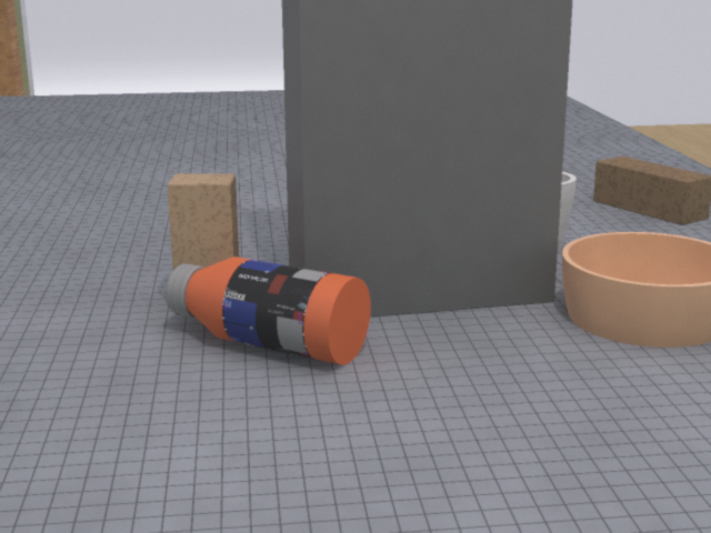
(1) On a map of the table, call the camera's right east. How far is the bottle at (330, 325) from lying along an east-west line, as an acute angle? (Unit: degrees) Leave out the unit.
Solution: 28
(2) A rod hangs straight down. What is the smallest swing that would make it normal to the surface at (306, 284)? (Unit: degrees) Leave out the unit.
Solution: 27
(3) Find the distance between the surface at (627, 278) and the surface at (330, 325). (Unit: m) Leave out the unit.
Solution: 0.230
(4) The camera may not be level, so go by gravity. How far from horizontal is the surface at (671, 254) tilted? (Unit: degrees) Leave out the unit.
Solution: 85
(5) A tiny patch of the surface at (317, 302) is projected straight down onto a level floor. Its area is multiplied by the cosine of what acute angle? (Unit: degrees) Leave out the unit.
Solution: 50
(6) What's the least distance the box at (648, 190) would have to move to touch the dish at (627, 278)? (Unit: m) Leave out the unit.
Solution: 0.161
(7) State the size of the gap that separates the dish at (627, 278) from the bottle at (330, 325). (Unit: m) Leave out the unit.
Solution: 0.122
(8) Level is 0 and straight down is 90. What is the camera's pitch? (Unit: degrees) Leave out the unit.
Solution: 19
